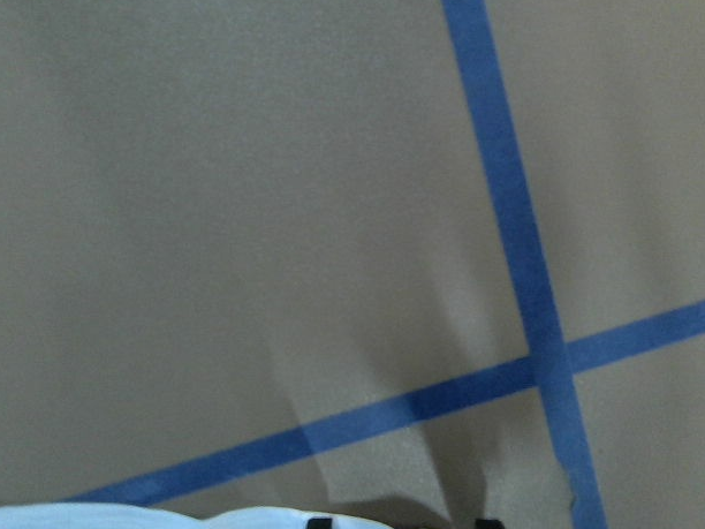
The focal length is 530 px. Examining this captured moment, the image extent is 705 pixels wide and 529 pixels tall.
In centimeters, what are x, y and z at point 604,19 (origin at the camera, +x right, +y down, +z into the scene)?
(6.3, -6.2, 13.2)

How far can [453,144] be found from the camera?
13.7cm

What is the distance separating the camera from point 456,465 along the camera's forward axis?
0.515ft

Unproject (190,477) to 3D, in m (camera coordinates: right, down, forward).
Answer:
(-0.047, 0.061, 0.154)

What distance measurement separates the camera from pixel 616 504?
162mm

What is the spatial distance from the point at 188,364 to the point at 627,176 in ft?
0.423

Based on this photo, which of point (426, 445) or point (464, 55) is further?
point (426, 445)

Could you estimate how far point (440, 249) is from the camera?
143mm

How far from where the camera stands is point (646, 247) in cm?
14.5

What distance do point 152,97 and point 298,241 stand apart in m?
0.051

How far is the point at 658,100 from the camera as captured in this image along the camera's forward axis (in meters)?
0.137

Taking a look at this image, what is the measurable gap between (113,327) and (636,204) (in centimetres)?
14.5

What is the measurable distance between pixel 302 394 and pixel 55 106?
0.322 feet

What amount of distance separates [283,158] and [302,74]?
2.1cm

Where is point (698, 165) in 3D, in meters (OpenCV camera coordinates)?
(0.092, -0.026, 0.141)

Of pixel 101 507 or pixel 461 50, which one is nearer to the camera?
pixel 461 50

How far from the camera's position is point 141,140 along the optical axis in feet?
0.442

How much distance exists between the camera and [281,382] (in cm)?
14.9

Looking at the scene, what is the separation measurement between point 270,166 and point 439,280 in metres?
0.054

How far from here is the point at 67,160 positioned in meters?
0.135
